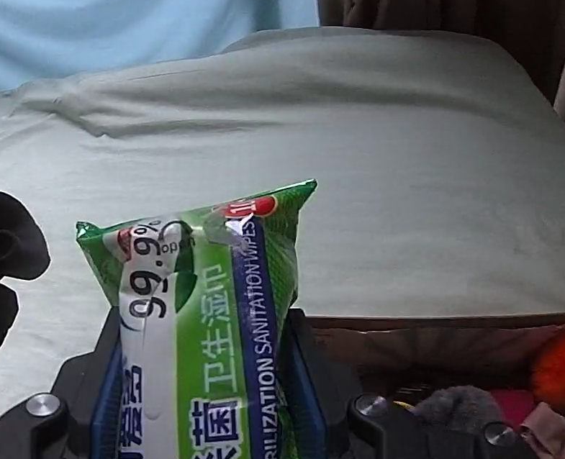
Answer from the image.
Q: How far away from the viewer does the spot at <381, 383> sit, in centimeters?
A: 39.7 centimeters
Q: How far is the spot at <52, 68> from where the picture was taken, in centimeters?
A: 98.6 centimeters
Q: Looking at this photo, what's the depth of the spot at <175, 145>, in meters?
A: 0.630 meters
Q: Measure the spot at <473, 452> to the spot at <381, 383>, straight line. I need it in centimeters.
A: 34.6 centimeters
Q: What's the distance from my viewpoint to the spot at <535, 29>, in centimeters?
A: 75.5 centimeters
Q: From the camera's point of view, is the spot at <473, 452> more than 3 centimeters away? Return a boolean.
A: true
